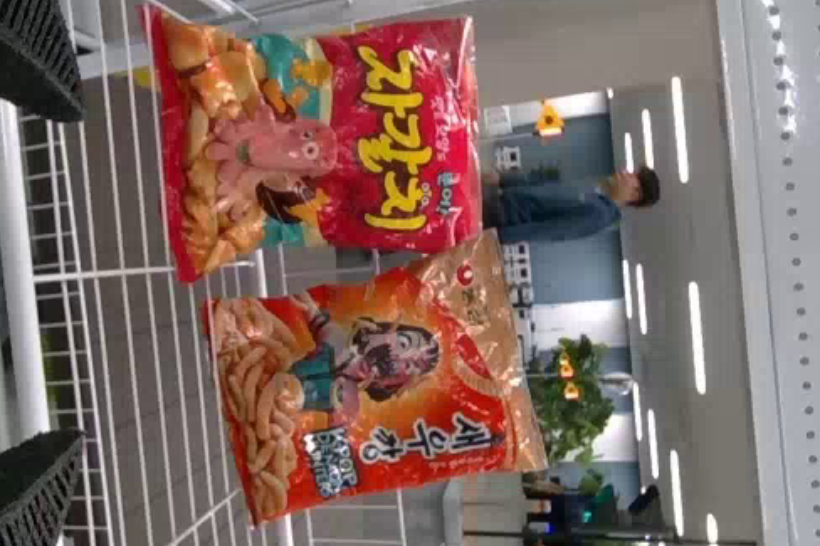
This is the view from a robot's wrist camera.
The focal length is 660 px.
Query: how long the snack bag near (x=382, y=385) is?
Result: 207 mm
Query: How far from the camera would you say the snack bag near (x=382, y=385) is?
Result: 443 mm
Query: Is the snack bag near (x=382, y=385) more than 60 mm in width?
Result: Yes
